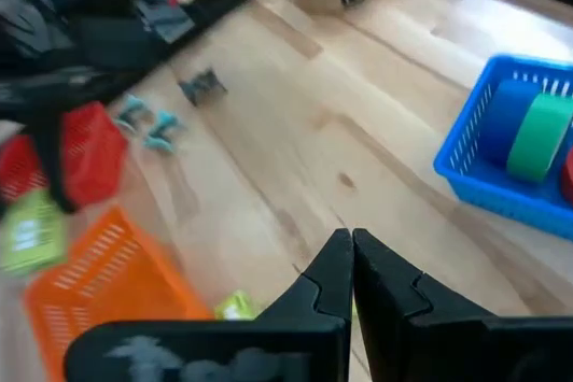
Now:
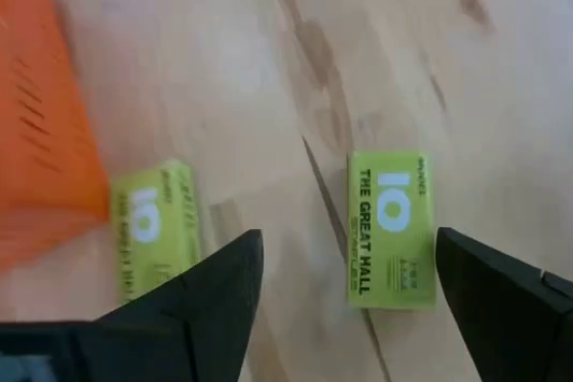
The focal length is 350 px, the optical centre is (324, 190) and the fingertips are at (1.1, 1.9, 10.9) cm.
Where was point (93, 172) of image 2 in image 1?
[200, 306]
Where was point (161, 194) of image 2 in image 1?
[237, 306]
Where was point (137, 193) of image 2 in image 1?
[227, 309]
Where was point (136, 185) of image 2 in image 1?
[225, 306]
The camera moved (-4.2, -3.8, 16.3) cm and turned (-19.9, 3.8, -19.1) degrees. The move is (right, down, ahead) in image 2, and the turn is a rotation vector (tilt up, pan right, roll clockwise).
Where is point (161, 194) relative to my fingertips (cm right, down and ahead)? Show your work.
Same point in image 1: (237, 306)
Lens distortion: small
Corrected for the turn = (237, 306) rotated by (19.9, -3.8, 19.1) degrees = (203, 146)
Shift in y = 146 - 194 = -48 px
Pixels from centre = 146 - 190 = -44 px
Depth = (focal length × move down - pixels from centre × move ahead) / shift = (350 × (-3.8) - (-44) × 16.3) / (-48) = (-1330 - (-717.2)) / (-48) = -612.8 / (-48) = 12.8 cm
Right of the camera = (x - centre x) × depth / focal length = (161 - 324) × 12.8 / 350 = -6.0 cm
Down from the camera = (y - centre y) × depth / focal length = (194 - 190) × 12.8 / 350 = 0.1 cm
From the fingertips = (right, down, depth) - fingertips = (-6.0, 0.1, 12.8) - (1.1, 1.9, 10.9) = (-7.1, -1.8, 1.9) cm
Would closing now pinch that exact spot? no
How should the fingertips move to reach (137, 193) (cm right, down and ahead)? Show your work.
Same point in image 1: (227, 309)
Lens distortion: small
Corrected for the turn = (227, 309) rotated by (19.9, -3.8, 19.1) degrees = (193, 146)
Shift in x = 193 - 137 = 56 px
Pixels from centre = 193 - 324 = -131 px
Depth = (focal length × move right - pixels from centre × move ahead) / shift = (350 × (-4.2) - (-131) × 16.3) / 56 = (-1470 - (-2135.3)) / 56 = 665.3 / 56 = 11.9 cm
Right of the camera = (x - centre x) × depth / focal length = (137 - 324) × 11.9 / 350 = -6.4 cm
Down from the camera = (y - centre y) × depth / focal length = (193 - 190) × 11.9 / 350 = 0.1 cm
From the fingertips = (right, down, depth) - fingertips = (-6.4, 0.1, 11.9) - (1.1, 1.9, 10.9) = (-7.5, -1.8, 1.0) cm
Would closing now pinch that exact spot? no
